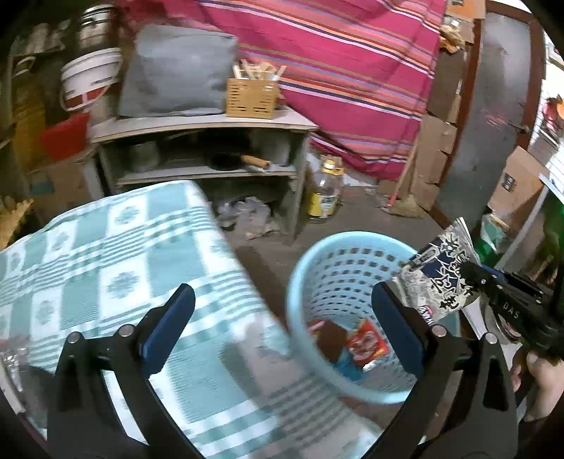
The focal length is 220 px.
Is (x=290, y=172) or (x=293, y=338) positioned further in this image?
(x=290, y=172)

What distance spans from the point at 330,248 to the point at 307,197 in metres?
0.839

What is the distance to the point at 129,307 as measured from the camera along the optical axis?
20.1cm

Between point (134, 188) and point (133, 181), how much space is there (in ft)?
0.143

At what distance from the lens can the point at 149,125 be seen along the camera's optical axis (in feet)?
1.784

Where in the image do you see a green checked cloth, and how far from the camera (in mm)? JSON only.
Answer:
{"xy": [106, 268], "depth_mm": 233}

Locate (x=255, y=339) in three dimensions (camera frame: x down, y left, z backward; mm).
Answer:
(117, 27, -199)

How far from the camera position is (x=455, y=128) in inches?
40.86

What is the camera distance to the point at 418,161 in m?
1.311

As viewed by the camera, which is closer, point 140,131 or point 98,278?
point 98,278

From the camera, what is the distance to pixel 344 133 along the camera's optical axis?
3.618 ft

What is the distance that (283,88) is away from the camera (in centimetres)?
86.1

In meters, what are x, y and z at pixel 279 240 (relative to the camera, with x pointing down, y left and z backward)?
(0.073, 0.012, -1.036)

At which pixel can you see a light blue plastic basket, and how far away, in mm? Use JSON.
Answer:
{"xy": [300, 282], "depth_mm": 237}

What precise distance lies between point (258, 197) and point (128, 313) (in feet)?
2.798

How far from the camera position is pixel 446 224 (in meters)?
1.268

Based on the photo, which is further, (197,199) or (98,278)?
(197,199)

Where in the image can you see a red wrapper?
(366, 345)

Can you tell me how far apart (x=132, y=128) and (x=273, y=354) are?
0.738m

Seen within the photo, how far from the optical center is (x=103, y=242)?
265mm
